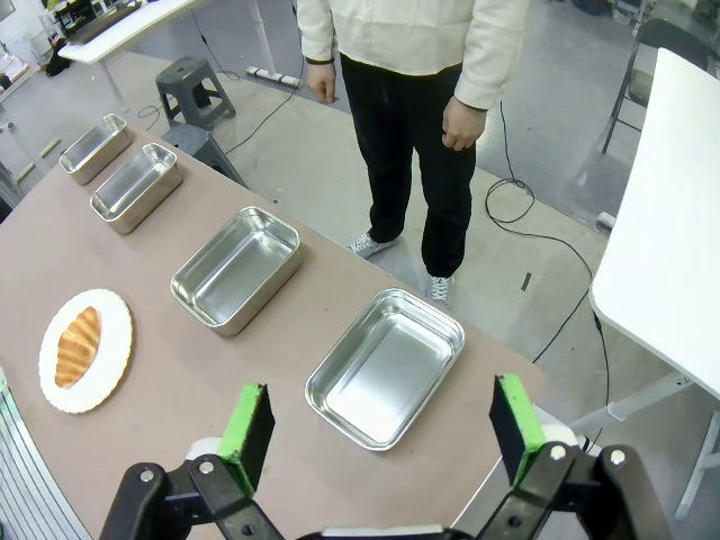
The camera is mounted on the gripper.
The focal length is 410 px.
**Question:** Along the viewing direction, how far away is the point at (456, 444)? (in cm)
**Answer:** 45.9 cm

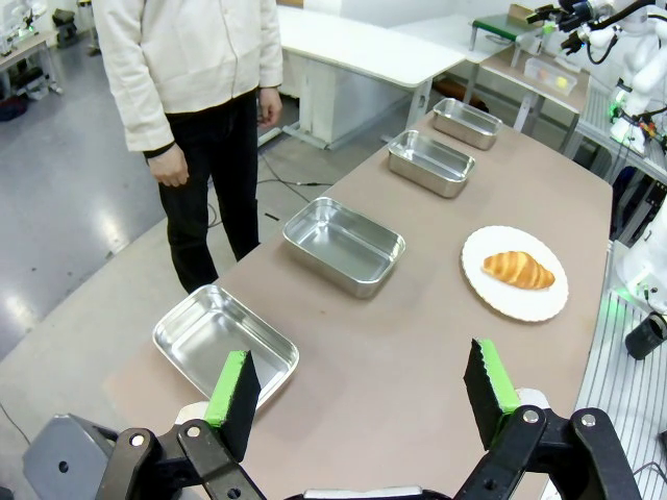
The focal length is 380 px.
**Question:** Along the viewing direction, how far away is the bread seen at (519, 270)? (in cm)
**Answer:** 61.4 cm

